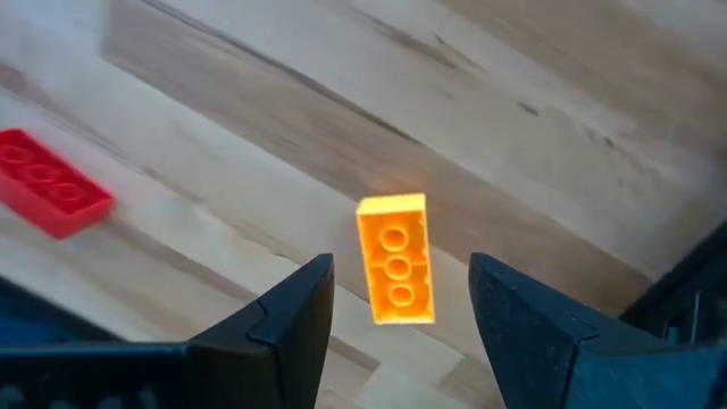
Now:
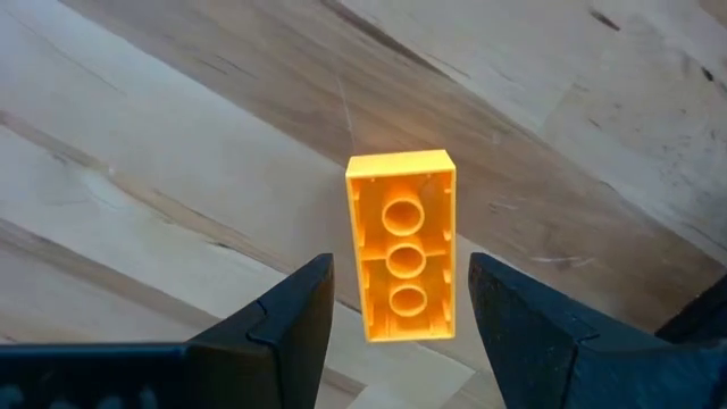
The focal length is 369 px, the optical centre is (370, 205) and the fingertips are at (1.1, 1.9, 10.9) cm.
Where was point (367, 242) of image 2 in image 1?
[372, 255]
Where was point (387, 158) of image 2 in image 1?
[384, 201]
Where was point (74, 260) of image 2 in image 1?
[184, 262]
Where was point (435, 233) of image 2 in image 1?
[416, 250]
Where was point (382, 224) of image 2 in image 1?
[381, 243]
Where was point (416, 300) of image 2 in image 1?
[407, 295]
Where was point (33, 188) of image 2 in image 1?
[166, 215]
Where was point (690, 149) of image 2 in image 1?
[605, 192]
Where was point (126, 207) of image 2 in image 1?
[220, 228]
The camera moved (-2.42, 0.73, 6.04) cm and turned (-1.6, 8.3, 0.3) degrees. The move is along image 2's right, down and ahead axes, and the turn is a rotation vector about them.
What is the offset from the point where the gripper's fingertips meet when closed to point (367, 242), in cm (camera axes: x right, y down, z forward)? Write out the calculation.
Same point in image 1: (372, 255)
Lens distortion: small
With the camera's turn undone = (372, 255) rotated by (1.6, -8.3, -0.3) degrees = (319, 245)
Disparity in x = 319 - 367 = -48 px
Pixels from centre = 319 - 370 = -51 px
Depth = (focal length · move right - pixels from centre · move ahead) / disparity = (369 · (-2.42) - (-51) · 6.04) / (-48) = (-892.98 - (-308.04)) / (-48) = -584.94 / (-48) = 12.2 cm
Right of the camera = (x - centre x) · depth / focal length = (367 - 370) · 12.2 / 369 = -0.1 cm
Down from the camera = (y - centre y) · depth / focal length = (242 - 205) · 12.2 / 369 = 1.2 cm
From the fingertips = (right, down, depth) - fingertips = (-0.1, 1.2, 12.2) - (1.1, 1.9, 10.9) = (-1.2, -0.7, 1.3) cm
Between the fingers? maybe
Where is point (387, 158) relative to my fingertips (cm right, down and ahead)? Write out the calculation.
Same point in image 1: (384, 201)
Lens distortion: small
With the camera's turn undone = (384, 201) rotated by (1.6, -8.3, -0.3) degrees = (330, 191)
Disparity in x = 330 - 387 = -57 px
Pixels from centre = 330 - 370 = -40 px
Depth = (focal length · move right - pixels from centre · move ahead) / disparity = (369 · (-2.42) - (-40) · 6.04) / (-57) = (-892.98 - (-241.6)) / (-57) = -651.38 / (-57) = 11.4 cm
Right of the camera = (x - centre x) · depth / focal length = (387 - 370) · 11.4 / 369 = 0.5 cm
Down from the camera = (y - centre y) · depth / focal length = (158 - 205) · 11.4 / 369 = -1.5 cm
From the fingertips = (right, down, depth) - fingertips = (0.5, -1.5, 11.4) - (1.1, 1.9, 10.9) = (-0.6, -3.4, 0.5) cm
Between the fingers? no
